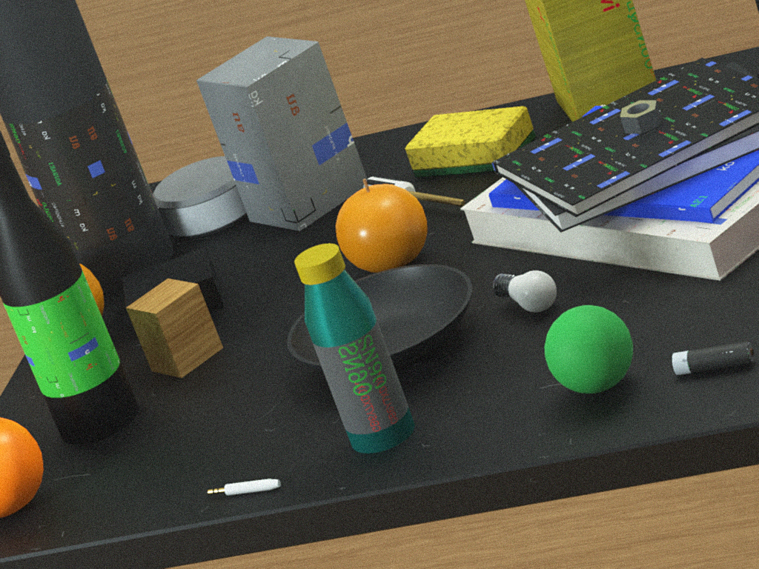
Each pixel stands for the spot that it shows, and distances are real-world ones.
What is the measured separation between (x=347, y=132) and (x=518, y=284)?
0.332 meters

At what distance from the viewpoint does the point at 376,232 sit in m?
1.902

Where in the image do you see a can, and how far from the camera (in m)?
(199,199), 2.098 m

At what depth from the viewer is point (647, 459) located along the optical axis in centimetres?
160.5

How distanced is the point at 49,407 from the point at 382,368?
29.5cm

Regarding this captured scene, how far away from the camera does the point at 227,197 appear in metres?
2.103

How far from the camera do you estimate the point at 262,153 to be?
2.041 metres

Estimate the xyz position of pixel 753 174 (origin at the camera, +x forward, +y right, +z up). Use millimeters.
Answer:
(1804, 260, 77)

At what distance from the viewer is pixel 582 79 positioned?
2.021m

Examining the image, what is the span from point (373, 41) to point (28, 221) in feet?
8.993

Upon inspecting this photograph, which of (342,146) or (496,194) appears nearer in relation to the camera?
(496,194)

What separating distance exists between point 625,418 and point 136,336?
0.488m

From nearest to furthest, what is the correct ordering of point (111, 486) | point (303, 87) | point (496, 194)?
point (111, 486) < point (496, 194) < point (303, 87)

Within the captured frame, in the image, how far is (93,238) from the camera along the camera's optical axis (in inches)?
80.86

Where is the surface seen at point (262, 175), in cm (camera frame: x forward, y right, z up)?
(205.7, -9.3, 8.7)

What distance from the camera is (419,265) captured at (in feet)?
6.120

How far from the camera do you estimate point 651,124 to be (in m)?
1.851

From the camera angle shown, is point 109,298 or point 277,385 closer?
point 277,385

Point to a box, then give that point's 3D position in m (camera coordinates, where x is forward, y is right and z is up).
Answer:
[283, 132], at (2.036, -0.075, 0.120)
